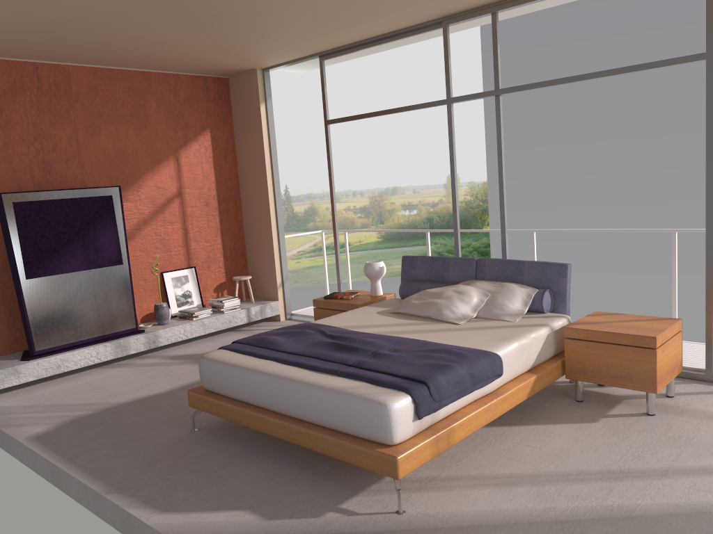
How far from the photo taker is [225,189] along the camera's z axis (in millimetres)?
7934

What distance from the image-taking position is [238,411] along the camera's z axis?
4.05 metres

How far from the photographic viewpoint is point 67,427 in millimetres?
4767

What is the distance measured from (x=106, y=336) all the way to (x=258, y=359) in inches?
114

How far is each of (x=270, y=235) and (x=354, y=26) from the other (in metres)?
2.92

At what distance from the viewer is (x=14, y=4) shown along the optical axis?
14.6 ft

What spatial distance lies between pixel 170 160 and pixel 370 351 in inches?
176

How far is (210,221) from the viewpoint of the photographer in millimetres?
7788

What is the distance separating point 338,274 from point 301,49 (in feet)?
8.37

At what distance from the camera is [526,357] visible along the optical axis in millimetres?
4211

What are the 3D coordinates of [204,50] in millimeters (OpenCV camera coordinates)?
(-1563, -2228, 6343)

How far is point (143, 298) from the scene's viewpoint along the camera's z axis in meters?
7.17

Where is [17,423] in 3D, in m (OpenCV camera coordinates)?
(-2.70, 1.25, 4.93)

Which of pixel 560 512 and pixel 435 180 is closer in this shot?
pixel 560 512

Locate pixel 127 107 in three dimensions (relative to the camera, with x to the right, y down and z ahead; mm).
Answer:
(-2577, -1795, 6935)

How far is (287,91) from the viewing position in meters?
24.0

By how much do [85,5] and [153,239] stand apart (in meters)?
3.12

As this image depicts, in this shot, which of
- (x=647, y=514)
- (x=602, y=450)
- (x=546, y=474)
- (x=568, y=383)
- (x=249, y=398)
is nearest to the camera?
(x=647, y=514)

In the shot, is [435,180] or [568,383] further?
[435,180]

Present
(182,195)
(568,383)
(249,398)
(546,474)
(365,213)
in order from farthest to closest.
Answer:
(365,213), (182,195), (568,383), (249,398), (546,474)

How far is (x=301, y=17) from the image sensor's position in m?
5.39

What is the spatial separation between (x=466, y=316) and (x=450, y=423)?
144cm
